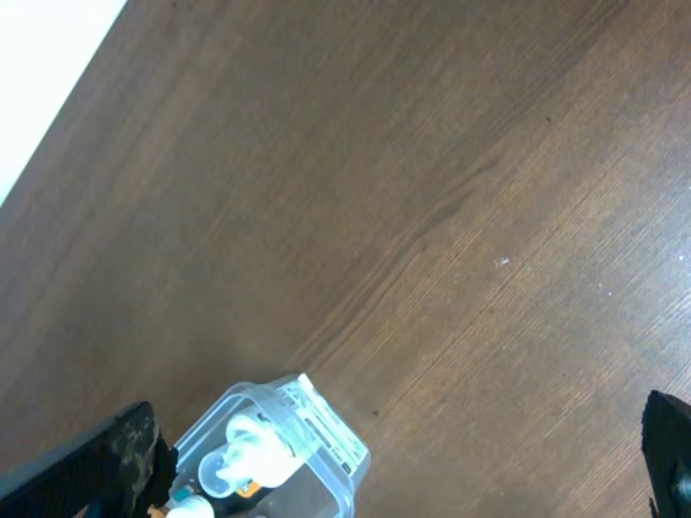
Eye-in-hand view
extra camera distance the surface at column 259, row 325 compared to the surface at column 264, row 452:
5in
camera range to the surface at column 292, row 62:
18in
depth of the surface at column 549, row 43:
15in
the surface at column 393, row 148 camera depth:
17in
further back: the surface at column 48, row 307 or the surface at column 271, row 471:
the surface at column 48, row 307
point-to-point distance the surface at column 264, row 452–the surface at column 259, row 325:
6in
